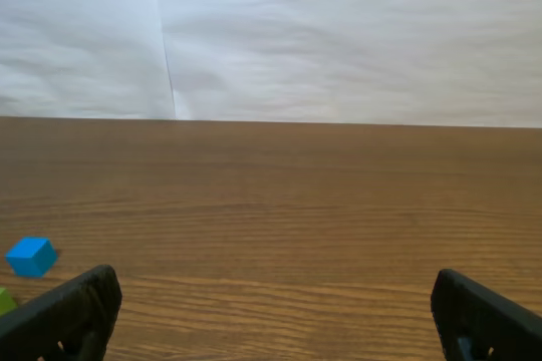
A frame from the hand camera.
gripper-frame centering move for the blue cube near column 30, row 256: 23 centimeters left / 13 centimeters down
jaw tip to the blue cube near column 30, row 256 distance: 31 centimeters
